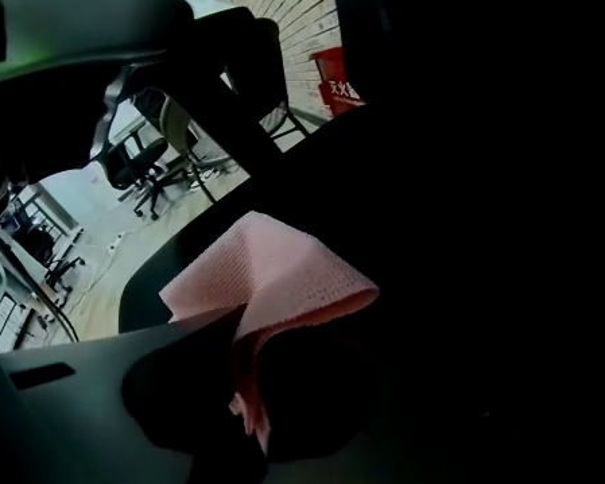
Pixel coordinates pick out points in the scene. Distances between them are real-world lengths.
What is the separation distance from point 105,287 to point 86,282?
1.536 feet

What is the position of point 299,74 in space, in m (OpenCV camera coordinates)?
(0.035, -1.130, 1.120)

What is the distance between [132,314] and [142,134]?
6.905ft

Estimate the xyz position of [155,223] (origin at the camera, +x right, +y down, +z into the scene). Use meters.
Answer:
(-1.111, -0.109, 1.291)

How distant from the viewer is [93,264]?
4.176ft

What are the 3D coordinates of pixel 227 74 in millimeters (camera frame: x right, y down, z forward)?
(-162, -391, 353)

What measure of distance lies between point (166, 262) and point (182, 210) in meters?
1.285

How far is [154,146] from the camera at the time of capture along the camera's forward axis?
119.5cm

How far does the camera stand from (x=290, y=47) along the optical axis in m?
0.943

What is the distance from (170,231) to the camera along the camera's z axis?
1141mm

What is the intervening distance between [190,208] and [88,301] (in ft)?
3.561

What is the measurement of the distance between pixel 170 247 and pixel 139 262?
4.068 feet

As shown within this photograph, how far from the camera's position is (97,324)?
836mm

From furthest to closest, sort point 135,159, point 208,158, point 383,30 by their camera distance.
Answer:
point 135,159, point 208,158, point 383,30

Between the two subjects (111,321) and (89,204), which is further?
(89,204)

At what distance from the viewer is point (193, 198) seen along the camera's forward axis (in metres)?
1.309

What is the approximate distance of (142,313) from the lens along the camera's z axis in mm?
162

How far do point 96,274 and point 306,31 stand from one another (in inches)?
88.78

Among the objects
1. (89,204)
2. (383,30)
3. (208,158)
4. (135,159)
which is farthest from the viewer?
(89,204)

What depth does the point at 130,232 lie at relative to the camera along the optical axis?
1.365 meters

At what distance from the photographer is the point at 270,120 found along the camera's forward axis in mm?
614

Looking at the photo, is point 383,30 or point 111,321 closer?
point 383,30

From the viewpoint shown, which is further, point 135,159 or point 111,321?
point 135,159
